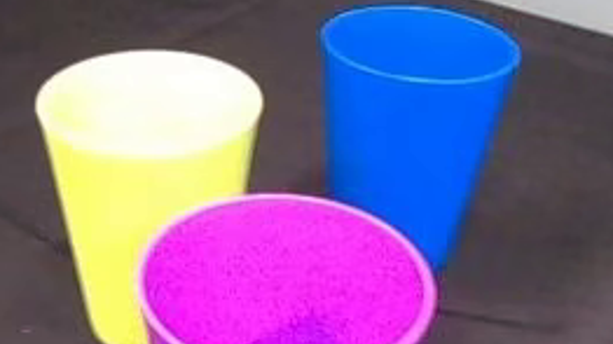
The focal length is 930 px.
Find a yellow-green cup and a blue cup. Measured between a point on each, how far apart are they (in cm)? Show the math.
Yellow-green cup: at (153, 129), depth ~ 29.8 cm
Blue cup: at (422, 169), depth ~ 29.7 cm
Offset in the image plane ~ 8.8 cm
Depth offset = 29.8 - 29.7 = 0.1 cm
Straight-line distance = sqrt(offset in the image plane**2 + depth offset**2) = sqrt(8.8**2 + 0.1**2) = 8.8 cm
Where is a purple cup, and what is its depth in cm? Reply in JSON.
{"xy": [286, 305], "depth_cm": 23.7}
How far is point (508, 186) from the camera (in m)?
0.384
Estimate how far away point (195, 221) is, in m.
0.217
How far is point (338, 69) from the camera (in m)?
0.293
